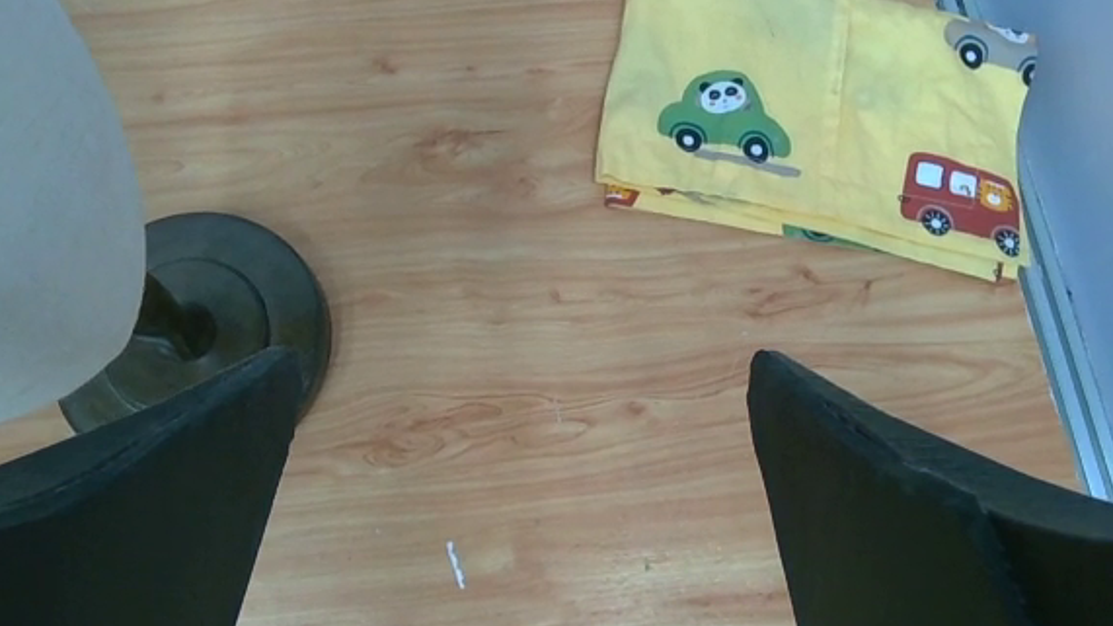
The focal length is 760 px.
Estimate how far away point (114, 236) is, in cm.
18.4
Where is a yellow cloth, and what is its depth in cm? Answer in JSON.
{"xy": [774, 106], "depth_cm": 50.8}
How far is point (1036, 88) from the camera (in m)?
0.540
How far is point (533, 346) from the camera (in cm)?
46.4
